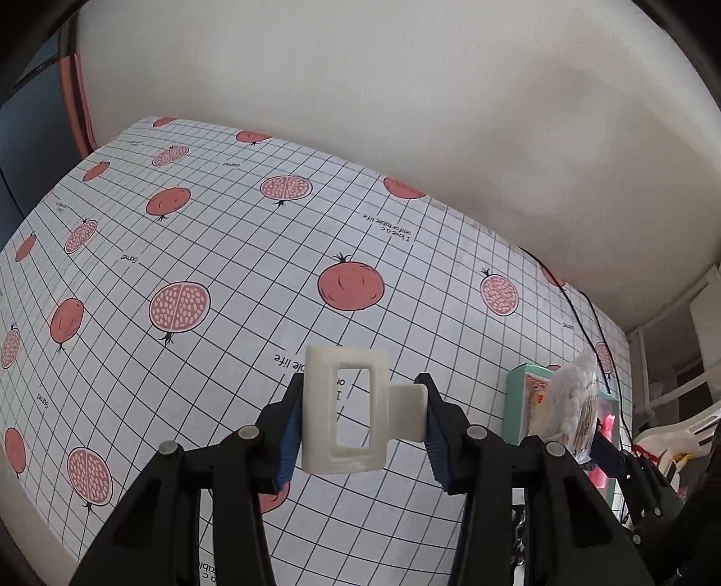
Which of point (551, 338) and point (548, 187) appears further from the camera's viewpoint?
point (548, 187)

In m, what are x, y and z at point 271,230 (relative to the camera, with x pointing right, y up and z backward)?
(-0.104, 0.095, -0.310)

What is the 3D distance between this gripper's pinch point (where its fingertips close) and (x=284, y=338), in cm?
13.9

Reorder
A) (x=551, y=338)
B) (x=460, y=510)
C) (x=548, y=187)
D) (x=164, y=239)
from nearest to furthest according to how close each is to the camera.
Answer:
(x=460, y=510) → (x=164, y=239) → (x=551, y=338) → (x=548, y=187)

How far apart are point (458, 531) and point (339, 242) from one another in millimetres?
339

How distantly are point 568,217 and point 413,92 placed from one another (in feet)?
1.136

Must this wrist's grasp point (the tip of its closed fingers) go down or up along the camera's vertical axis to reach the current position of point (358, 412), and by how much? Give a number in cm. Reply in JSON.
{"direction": "down", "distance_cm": 5.5}

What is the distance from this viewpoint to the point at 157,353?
0.702 ft

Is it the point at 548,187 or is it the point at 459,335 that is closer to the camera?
the point at 459,335

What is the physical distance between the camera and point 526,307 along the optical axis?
0.336 meters

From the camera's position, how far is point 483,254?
36.6 centimetres

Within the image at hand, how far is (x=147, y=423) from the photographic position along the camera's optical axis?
0.591 ft

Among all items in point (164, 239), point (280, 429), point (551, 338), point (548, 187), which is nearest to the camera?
point (280, 429)

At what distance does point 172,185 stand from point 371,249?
12.61 inches

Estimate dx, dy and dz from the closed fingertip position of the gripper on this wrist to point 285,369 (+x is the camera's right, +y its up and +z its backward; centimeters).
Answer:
(-6.5, -1.9, -10.7)

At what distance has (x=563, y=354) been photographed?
31.2cm

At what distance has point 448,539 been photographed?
181 mm

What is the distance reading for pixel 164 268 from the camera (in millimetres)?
257

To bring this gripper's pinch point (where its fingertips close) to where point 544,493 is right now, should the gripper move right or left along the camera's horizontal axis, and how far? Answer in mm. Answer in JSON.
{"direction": "right", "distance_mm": 49}

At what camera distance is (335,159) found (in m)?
0.403

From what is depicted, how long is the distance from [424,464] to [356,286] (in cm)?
19.1

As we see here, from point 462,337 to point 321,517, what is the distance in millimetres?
230

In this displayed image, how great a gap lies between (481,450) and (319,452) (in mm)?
55

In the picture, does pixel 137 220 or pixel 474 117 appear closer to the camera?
pixel 137 220

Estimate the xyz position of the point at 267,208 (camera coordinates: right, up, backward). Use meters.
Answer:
(-0.116, 0.130, -0.326)

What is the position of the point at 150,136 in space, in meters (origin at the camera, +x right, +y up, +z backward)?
(-0.453, 0.379, -0.385)

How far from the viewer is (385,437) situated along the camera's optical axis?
96 millimetres
